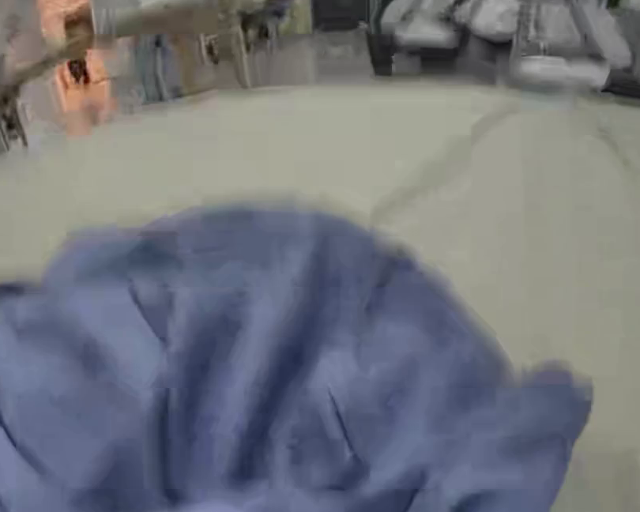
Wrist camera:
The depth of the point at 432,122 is 56.1 cm.
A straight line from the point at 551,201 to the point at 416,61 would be 335.6 cm long.
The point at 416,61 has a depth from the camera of 331.1 cm.
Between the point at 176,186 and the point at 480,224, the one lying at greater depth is the point at 176,186.
